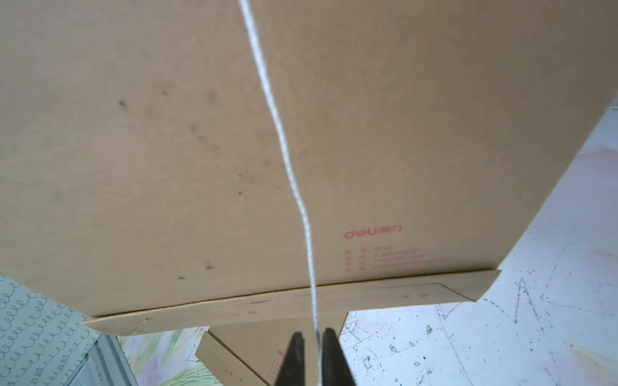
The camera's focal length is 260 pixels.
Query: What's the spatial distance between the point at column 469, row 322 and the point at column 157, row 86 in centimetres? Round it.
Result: The straight-line distance between the point at column 469, row 322 and the point at column 157, row 86 is 38 cm.
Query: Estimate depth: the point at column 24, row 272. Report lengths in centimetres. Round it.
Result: Judging by eye, the point at column 24, row 272 is 12 cm from the camera.
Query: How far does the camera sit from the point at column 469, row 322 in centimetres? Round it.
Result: The camera is separated from the point at column 469, row 322 by 31 cm.
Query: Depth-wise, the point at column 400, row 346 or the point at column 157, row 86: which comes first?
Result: For the point at column 400, row 346 versus the point at column 157, row 86, closer to the camera is the point at column 157, row 86.
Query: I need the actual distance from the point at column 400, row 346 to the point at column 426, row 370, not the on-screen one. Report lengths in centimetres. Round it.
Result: The real-world distance between the point at column 400, row 346 and the point at column 426, row 370 is approximately 4 cm.
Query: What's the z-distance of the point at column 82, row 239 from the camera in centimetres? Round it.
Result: The depth at the point at column 82, row 239 is 10 cm.
